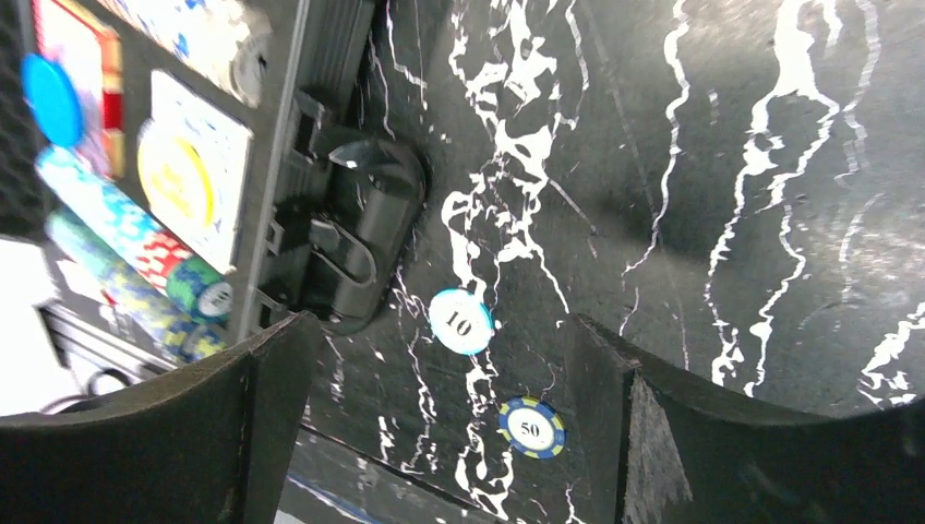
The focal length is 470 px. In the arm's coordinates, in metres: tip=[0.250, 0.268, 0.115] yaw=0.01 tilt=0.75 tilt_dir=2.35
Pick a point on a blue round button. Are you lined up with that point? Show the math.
Blue round button: pixel (49, 90)
Where the gripper would land if lowered vertically: (554, 242)
Offset right in the image ≈ -0.267 m
Offset up in the image ≈ 0.070 m
Image right, in the arm's axes = (cos(yaw), sin(yaw)) = (cos(0.01), sin(0.01)) = (1.000, 0.010)
Image up, in the arm's axes = (-sin(yaw), cos(yaw)) = (-0.010, 1.000)
Move = offset right × image right + offset up × image up = -0.267 × (1.000, 0.010) + 0.070 × (-0.010, 1.000) = (-0.268, 0.067) m
New position = tip + move = (0.250, 0.268) + (-0.268, 0.067) = (-0.018, 0.335) m
Distance to move = √((-0.268)² + 0.067²) = 0.276 m
Lined up (within 0.02 m)? 0.276 ≥ 0.02, so no
